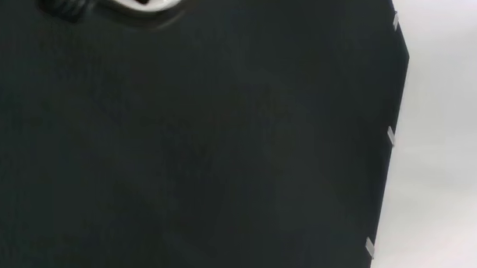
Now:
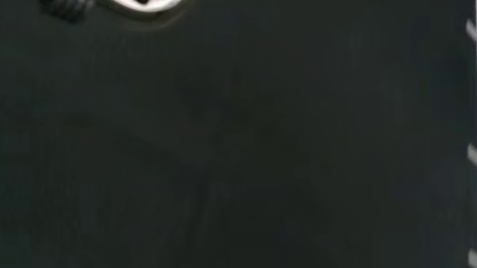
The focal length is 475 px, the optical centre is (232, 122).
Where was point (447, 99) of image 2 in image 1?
[361, 192]
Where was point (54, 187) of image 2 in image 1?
[40, 205]
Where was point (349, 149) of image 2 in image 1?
[281, 220]
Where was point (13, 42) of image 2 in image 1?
[42, 60]
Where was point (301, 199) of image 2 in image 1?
[235, 259]
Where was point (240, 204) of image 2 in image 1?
[187, 254]
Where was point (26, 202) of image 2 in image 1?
[13, 214]
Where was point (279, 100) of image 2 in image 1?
[239, 163]
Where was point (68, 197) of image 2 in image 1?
[50, 217]
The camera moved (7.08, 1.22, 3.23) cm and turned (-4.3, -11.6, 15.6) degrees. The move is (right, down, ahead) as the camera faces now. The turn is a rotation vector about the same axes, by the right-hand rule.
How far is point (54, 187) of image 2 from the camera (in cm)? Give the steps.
Same point in image 1: (40, 205)
Lens distortion: small
Without the rotation = (40, 205) rotated by (4.3, 11.6, -15.6) degrees = (168, 198)
Shift in x = 168 - 54 = 114 px
Pixels from centre = 168 - 232 = -64 px
Depth = (focal length · move right - pixels from centre · move ahead) / shift = (475 · 7.08 - (-64) · 3.23) / 114 = (3363 - (-206.72)) / 114 = 3569.72 / 114 = 31.3 cm
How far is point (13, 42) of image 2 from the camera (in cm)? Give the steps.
Same point in image 1: (42, 60)
Lens distortion: small
Without the rotation = (42, 60) rotated by (4.3, 11.6, -15.6) degrees = (131, 67)
Shift in x = 131 - 13 = 118 px
Pixels from centre = 131 - 232 = -101 px
Depth = (focal length · move right - pixels from centre · move ahead) / shift = (475 · 7.08 - (-101) · 3.23) / 118 = (3363 - (-326.23)) / 118 = 3689.23 / 118 = 31.3 cm
